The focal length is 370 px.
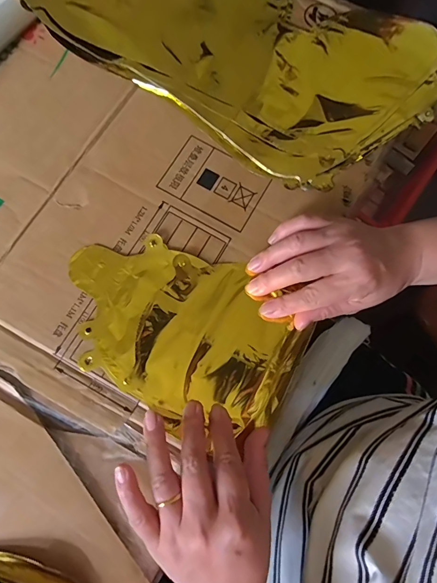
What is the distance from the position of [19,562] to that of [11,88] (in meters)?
0.417

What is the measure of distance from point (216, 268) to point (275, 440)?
9.77 inches

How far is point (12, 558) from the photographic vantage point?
25.7cm

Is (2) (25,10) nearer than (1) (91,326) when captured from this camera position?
No

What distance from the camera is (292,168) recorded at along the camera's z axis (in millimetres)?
351

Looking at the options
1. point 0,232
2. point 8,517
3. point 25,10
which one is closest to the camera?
point 8,517

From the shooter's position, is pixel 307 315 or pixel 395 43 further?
pixel 395 43

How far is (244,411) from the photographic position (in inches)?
11.84

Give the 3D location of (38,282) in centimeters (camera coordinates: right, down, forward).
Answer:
(-15.3, -0.7, 31.7)

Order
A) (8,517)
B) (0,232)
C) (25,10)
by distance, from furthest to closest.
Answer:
1. (25,10)
2. (0,232)
3. (8,517)

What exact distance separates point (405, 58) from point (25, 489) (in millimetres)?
541

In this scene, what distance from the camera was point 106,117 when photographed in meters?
0.363

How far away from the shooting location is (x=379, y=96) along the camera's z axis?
37.9 centimetres

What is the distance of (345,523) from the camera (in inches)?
11.63

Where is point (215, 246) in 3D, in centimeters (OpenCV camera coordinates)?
(-0.2, -4.0, 33.2)

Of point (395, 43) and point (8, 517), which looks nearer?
point (8, 517)

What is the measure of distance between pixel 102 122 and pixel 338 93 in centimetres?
24.3

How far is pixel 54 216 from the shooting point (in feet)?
1.094

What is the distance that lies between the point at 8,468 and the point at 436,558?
29.4 centimetres

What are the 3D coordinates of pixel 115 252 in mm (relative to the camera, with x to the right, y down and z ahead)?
(-90, -34, 326)

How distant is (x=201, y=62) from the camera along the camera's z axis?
383 mm

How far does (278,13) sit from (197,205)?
0.835 feet

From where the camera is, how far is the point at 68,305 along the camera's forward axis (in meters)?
0.313
